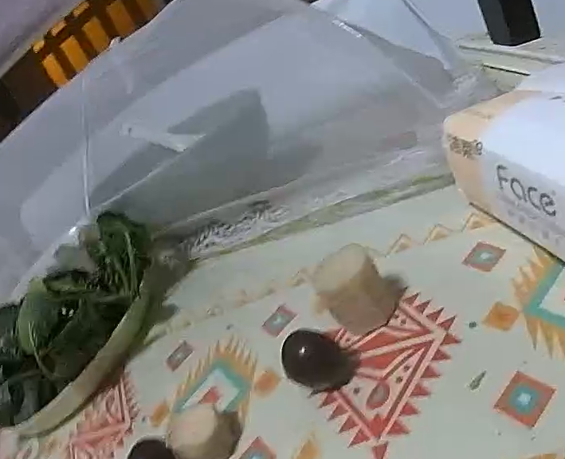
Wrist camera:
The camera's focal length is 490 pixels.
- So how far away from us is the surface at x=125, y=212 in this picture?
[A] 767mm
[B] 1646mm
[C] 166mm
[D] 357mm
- [D] 357mm
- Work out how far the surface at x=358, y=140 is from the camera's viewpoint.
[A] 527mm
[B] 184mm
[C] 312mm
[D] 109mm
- [C] 312mm
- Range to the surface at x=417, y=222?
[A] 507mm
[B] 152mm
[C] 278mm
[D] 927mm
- [C] 278mm
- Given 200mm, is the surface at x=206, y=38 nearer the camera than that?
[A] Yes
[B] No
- [B] No
